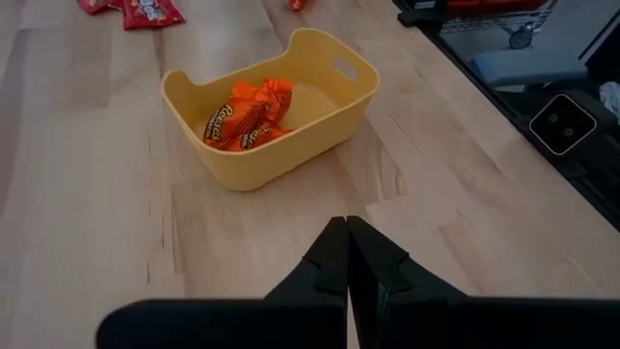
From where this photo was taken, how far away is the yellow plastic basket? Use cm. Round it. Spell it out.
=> thirty centimetres
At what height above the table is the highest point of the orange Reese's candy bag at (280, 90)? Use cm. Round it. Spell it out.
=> four centimetres
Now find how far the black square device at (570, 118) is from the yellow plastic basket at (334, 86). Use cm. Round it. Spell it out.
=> twenty-one centimetres
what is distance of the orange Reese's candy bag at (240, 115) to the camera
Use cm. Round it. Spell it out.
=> twenty-four centimetres
